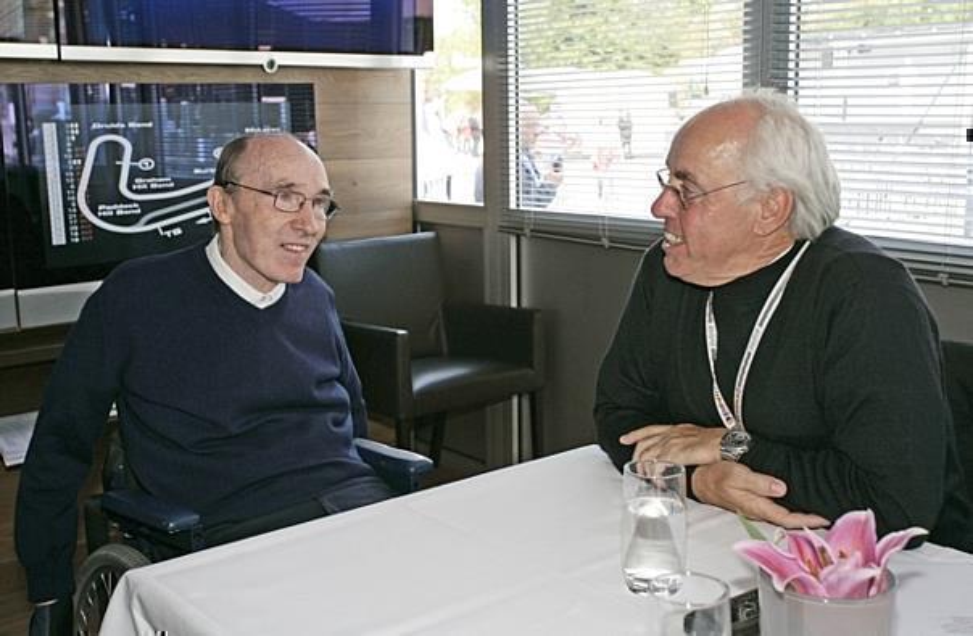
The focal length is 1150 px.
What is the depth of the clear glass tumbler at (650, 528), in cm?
146.4
